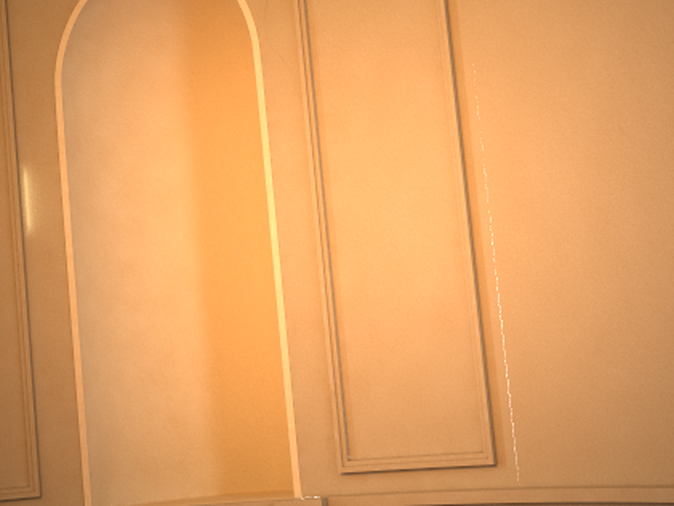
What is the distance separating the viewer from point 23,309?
5920 mm

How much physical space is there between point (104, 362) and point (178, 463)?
55 cm

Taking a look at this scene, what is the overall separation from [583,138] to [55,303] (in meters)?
2.43

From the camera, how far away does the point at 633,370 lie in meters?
4.47

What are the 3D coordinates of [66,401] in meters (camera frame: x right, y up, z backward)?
(-1.11, -0.61, -5.87)

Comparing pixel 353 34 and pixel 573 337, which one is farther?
pixel 353 34

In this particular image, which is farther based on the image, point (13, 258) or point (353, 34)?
point (13, 258)

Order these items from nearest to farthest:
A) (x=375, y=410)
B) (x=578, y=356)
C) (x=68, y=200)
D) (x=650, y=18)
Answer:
(x=650, y=18) → (x=578, y=356) → (x=375, y=410) → (x=68, y=200)

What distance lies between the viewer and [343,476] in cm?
538

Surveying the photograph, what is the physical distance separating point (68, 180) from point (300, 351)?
4.19ft

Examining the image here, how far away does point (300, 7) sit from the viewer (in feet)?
18.2

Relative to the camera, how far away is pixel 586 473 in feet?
15.2

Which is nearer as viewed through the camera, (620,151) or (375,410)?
(620,151)

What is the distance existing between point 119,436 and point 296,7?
1.95 metres

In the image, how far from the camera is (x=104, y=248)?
20.0ft

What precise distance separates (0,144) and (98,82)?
1.65 feet

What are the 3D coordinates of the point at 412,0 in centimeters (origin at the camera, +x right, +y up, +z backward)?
(28, 93, -522)

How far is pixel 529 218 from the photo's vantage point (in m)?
4.83

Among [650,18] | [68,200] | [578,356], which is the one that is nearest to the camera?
[650,18]

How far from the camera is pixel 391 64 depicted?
5.28m

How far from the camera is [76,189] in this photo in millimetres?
5996

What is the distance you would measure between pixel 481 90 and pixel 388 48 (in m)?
0.48

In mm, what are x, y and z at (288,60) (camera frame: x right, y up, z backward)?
(-189, 759, -5574)
